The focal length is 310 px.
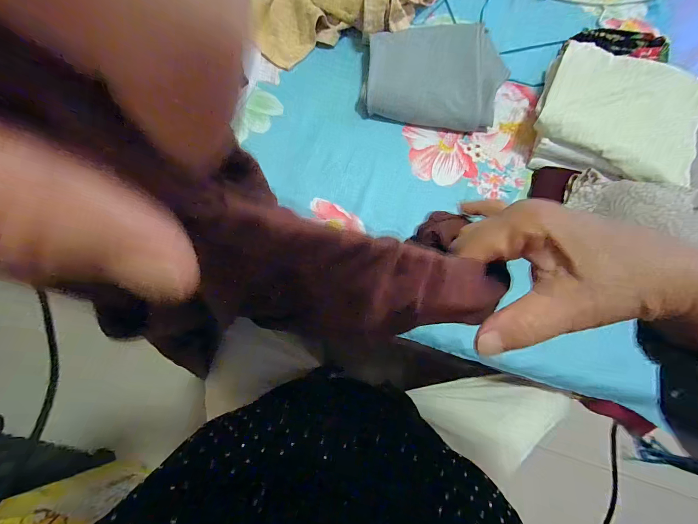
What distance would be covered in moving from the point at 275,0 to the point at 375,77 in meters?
0.325

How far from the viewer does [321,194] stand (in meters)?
0.556

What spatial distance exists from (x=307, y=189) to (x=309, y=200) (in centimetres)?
2.4

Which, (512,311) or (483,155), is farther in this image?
(483,155)

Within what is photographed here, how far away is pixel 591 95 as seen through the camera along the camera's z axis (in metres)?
0.576

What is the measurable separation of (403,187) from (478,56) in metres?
0.300

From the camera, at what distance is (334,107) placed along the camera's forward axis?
63.2 centimetres

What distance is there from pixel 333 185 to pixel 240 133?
205 mm

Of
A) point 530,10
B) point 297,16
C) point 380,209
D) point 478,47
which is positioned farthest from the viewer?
point 530,10

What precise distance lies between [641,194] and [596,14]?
0.597 meters

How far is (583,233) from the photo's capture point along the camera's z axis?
15.5cm

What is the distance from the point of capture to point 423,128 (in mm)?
616

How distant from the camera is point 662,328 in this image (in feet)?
0.597

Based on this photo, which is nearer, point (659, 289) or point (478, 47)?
point (659, 289)

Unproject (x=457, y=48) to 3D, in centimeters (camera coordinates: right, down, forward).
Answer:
(21.1, -41.3, 60.7)

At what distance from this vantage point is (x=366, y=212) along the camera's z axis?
0.545 meters

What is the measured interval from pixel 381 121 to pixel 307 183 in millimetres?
203

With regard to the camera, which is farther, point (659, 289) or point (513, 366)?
point (513, 366)

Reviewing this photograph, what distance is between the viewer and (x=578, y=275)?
0.150 meters

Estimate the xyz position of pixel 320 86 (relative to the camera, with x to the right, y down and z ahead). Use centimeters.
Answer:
(-6.0, -36.6, 65.4)

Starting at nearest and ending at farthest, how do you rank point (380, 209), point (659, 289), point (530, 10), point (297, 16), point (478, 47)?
1. point (659, 289)
2. point (380, 209)
3. point (478, 47)
4. point (297, 16)
5. point (530, 10)

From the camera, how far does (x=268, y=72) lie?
25.91 inches

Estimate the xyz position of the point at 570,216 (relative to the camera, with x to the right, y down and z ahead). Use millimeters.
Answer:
(112, -23, 159)
